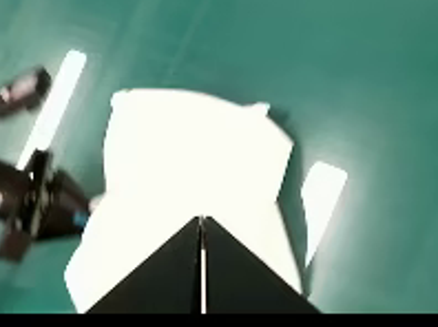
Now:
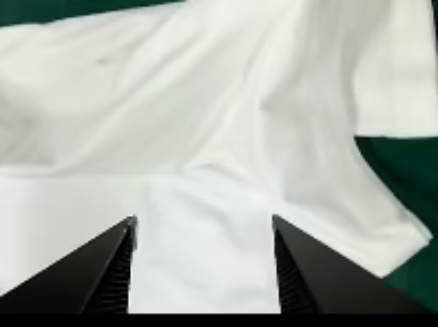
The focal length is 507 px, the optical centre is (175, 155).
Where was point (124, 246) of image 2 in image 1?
on the gripper
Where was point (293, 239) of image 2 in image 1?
on the gripper
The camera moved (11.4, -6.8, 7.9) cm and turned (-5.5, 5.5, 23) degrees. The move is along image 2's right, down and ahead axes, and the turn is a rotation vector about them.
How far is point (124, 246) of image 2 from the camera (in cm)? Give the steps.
Match in image 1: it moves with the camera, so can't triangulate
Estimated depth: about 14.8 cm
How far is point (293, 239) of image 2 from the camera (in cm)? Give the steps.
Match in image 1: it moves with the camera, so can't triangulate
Estimated depth: about 14.6 cm
